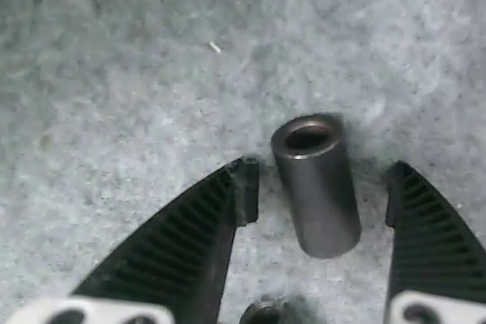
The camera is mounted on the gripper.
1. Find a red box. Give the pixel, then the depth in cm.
No red box in view, so I can't say.
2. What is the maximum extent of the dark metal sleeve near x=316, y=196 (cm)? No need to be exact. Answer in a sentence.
At its longest, the dark metal sleeve near x=316, y=196 measures roughly 4 cm.
